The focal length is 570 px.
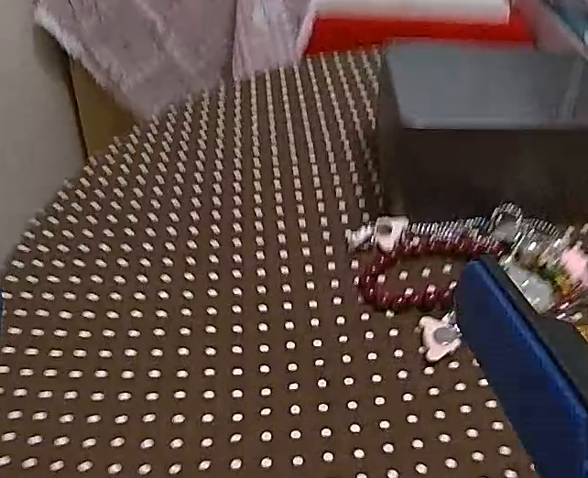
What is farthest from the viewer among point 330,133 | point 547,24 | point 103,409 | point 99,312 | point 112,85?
point 547,24

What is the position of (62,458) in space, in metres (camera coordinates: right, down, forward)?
(-0.088, 0.093, 0.203)

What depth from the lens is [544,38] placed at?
4.661 feet

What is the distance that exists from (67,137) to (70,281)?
3.523ft

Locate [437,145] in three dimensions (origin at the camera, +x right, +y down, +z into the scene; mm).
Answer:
(72, -45, 275)

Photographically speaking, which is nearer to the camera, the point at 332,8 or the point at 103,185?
the point at 103,185

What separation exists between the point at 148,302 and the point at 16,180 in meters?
0.91

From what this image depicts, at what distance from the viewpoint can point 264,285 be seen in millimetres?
281

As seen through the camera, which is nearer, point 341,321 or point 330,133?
point 341,321

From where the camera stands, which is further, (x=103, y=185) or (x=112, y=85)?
(x=112, y=85)

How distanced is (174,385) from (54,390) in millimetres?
53

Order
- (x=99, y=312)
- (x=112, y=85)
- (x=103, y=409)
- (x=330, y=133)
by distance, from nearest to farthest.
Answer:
1. (x=103, y=409)
2. (x=99, y=312)
3. (x=330, y=133)
4. (x=112, y=85)

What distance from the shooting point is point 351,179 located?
344mm

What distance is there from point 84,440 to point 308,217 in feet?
0.56

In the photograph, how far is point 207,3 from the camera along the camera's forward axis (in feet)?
3.27

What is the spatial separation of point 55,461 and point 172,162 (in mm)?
208

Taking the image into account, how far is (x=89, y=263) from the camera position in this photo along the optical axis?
286mm

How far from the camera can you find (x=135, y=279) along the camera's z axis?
11.00 inches

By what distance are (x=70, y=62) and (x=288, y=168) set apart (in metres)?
1.00

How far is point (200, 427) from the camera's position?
221mm

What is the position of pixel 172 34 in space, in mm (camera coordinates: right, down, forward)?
(-237, -400, 1043)

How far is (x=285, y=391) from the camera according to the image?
236 millimetres

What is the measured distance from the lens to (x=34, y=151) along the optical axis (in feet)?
3.56
